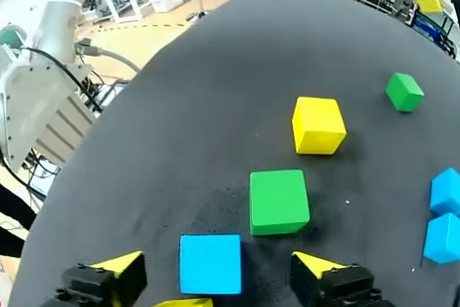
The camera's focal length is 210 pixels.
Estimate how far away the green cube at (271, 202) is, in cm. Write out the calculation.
Physical size ≈ 3.0 cm
Opposite edges: (250, 204), (307, 200)
Size in the image = √((307 − 250)² + (204 − 200)²) = 57 px
Distance from the camera = focal length × physical size ÷ size in the image = 210 × 3.0 ÷ 57 = 11.1 cm
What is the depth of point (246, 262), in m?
0.121
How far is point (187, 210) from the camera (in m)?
0.138
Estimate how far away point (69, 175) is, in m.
0.164
